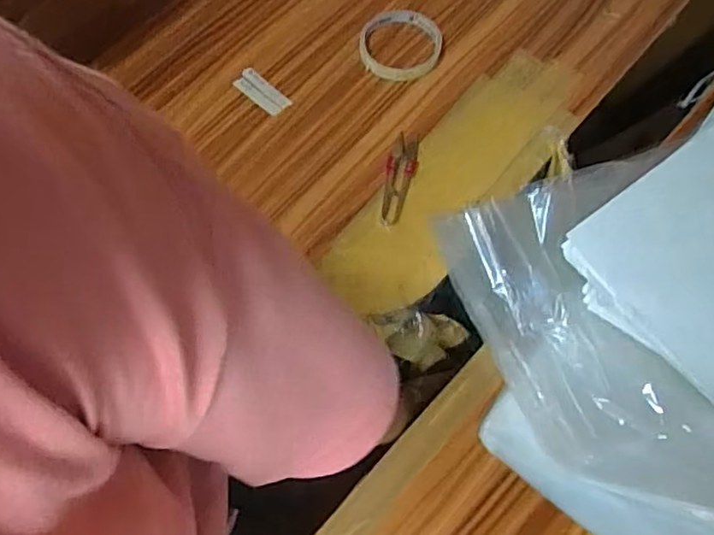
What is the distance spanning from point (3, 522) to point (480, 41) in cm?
63.3

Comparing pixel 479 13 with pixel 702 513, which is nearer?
pixel 702 513

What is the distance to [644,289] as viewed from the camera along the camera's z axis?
524mm

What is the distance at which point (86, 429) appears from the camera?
0.144m

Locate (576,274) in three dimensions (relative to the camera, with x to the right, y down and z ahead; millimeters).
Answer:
(185, 6, 519)

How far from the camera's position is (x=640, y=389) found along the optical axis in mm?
497

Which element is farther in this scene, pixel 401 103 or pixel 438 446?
pixel 401 103

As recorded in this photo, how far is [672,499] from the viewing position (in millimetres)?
468

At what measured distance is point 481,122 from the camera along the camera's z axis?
23.94 inches

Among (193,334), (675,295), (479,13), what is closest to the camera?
(193,334)

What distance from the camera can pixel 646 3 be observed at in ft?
2.212

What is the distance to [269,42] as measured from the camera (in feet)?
2.083

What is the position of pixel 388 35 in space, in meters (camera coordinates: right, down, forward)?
(0.033, -0.248, 0.640)

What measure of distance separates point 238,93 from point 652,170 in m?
0.401

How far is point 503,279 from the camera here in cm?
51.9

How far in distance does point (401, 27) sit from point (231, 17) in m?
0.187

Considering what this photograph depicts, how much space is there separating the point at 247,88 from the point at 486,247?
29.4 cm

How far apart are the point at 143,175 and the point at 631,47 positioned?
0.647 metres

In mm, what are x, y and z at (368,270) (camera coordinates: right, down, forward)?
(10, 3, 541)

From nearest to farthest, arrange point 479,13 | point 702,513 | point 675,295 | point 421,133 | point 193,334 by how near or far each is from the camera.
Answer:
point 193,334
point 702,513
point 675,295
point 421,133
point 479,13

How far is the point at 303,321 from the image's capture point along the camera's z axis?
25.9 centimetres

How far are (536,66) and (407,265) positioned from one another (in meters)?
0.271
